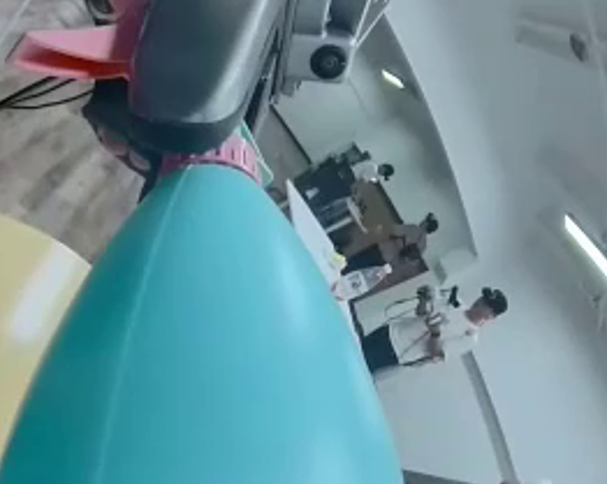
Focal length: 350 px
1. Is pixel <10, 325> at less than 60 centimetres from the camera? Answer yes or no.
yes
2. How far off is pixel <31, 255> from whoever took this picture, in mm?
about 441 millimetres
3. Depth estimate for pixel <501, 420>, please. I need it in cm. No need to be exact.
about 419 centimetres
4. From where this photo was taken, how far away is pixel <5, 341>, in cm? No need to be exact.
about 34 centimetres
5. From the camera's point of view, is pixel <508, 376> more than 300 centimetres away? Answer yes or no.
yes
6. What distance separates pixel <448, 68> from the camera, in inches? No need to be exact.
about 167 inches
